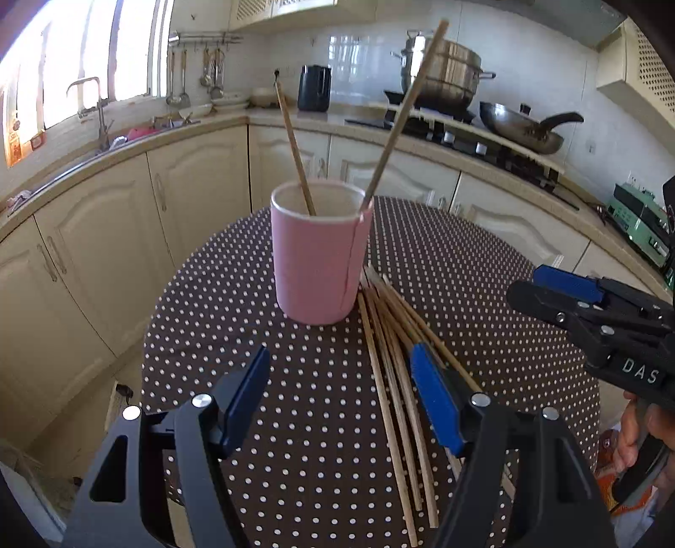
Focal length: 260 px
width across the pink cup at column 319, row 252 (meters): 0.07
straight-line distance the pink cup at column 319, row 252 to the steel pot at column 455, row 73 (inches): 33
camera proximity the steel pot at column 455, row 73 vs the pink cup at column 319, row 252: pink cup
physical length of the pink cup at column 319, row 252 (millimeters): 133
